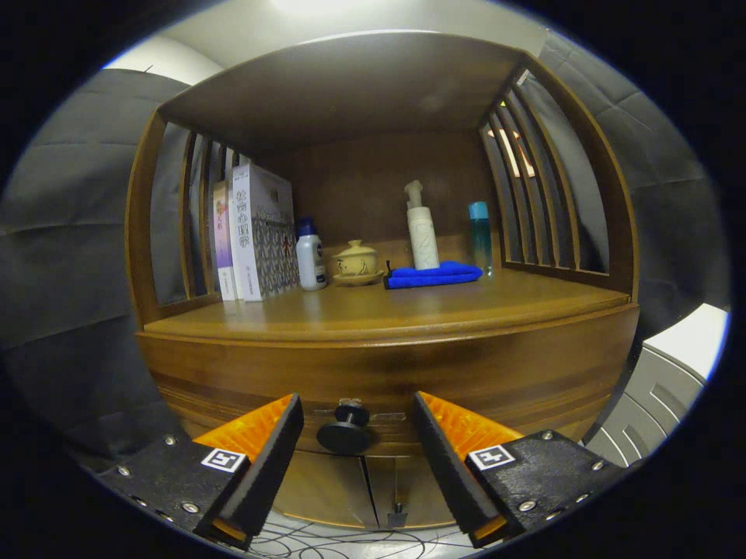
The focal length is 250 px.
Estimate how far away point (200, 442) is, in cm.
7.6
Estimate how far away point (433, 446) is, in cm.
9.3
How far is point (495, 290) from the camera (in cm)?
26.4
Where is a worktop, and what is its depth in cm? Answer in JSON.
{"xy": [395, 314], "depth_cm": 21.6}
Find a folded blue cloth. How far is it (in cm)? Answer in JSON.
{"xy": [434, 274], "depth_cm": 35.7}
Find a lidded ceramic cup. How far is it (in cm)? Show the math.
Location: (355, 262)
Endpoints: (335, 257), (375, 257)
Apparent span = 375 - 335 = 40 px
Actual span: about 6.7 cm
Depth = focal length * actual span / apparent span = 250 * 6.7 / 40 = 41.9 cm
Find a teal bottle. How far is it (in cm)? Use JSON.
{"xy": [479, 233], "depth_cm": 40.5}
